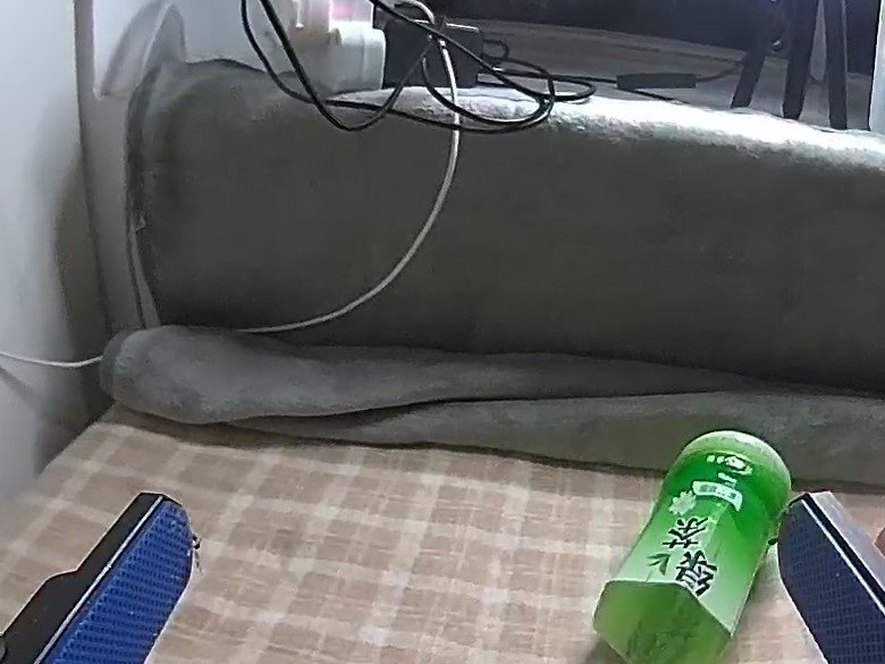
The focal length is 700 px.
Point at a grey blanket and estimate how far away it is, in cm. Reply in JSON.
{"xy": [622, 413], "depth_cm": 39.4}
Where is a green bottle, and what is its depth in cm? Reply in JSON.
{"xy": [672, 603], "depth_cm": 24.6}
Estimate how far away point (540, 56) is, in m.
1.078
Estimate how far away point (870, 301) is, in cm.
38.2
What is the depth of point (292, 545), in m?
0.324
